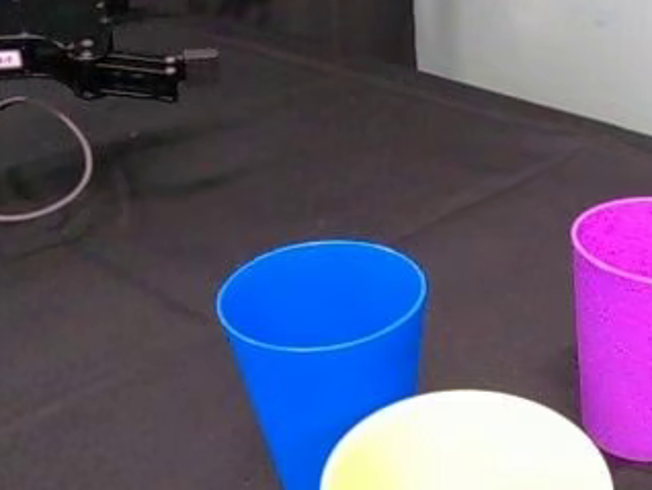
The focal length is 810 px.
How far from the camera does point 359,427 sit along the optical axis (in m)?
0.18

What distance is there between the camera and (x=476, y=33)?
1.02 meters

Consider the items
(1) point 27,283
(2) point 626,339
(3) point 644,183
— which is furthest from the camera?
(3) point 644,183

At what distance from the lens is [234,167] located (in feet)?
1.84

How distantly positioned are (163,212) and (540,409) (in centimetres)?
36.1

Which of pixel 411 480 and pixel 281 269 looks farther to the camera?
pixel 281 269

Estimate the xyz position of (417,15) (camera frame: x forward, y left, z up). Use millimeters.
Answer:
(1099, -123, 301)

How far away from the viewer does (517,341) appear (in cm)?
35.4

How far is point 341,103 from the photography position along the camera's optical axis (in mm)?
662

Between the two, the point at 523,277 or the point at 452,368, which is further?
the point at 523,277

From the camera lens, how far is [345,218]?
48.0 cm

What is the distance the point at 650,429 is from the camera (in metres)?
0.27

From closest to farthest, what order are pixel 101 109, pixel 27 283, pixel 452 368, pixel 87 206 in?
pixel 452 368
pixel 27 283
pixel 87 206
pixel 101 109

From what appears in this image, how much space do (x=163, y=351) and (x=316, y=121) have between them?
0.30 meters

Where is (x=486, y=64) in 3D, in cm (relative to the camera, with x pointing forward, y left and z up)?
(102.2, -20.2, 22.4)

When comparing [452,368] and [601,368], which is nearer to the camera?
[601,368]

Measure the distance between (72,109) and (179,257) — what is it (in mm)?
293

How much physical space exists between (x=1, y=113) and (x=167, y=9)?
23.8cm

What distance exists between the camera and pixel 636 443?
27.3cm

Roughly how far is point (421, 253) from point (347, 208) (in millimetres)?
74

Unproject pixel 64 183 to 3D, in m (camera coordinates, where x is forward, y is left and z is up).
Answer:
(0.559, 0.169, 0.038)

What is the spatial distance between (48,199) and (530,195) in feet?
0.98

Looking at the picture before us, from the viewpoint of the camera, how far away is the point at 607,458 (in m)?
0.28
